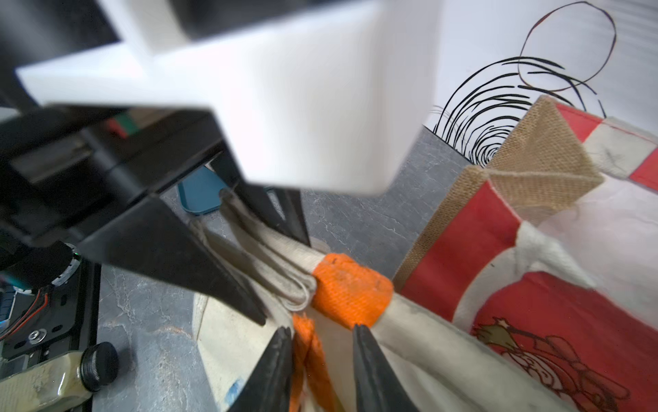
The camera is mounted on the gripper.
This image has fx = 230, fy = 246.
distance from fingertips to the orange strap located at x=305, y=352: 1.0 centimetres
